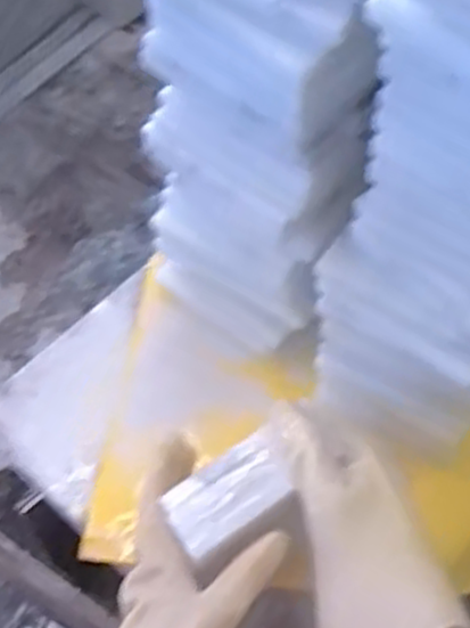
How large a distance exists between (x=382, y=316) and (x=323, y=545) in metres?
0.12

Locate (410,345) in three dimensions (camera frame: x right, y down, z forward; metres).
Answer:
(0.094, 0.017, 0.468)

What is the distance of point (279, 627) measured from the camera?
53.3cm

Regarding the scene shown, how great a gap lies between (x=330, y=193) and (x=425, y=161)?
94 millimetres

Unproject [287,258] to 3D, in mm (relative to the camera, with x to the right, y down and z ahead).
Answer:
(31, -32, 515)

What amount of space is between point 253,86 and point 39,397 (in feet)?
1.02

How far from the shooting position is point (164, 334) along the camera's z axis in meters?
0.64

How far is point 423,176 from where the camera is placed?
0.39 m

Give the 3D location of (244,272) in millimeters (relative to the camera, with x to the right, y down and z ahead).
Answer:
(6, -25, 552)

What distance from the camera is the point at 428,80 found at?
35.1cm

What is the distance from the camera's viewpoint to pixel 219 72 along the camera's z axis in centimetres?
41.6

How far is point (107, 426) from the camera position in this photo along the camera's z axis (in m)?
0.61

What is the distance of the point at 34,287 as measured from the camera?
1.29m

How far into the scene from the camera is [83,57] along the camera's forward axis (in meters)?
1.55

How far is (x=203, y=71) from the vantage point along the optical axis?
42.4 cm
